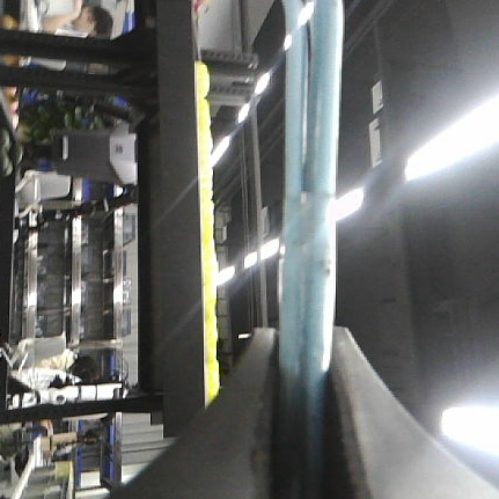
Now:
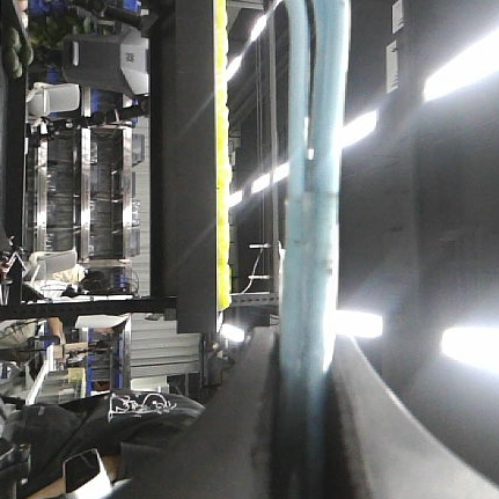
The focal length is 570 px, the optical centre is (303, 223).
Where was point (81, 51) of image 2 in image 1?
[71, 145]
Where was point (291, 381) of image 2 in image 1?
moved
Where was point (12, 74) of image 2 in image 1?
[2, 173]
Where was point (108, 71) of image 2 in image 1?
[97, 162]
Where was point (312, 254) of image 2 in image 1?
moved
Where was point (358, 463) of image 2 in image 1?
on the gripper
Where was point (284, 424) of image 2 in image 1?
on the gripper
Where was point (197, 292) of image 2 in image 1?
[184, 393]
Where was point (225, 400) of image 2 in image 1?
on the gripper
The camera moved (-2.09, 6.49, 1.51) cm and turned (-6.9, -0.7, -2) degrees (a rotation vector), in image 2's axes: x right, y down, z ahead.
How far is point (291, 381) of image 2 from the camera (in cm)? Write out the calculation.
In image 1: it moved, so can't triangulate
Depth ≈ 10.6 cm
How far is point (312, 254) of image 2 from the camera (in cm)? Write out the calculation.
In image 1: it moved, so can't triangulate
Depth ≈ 11.1 cm
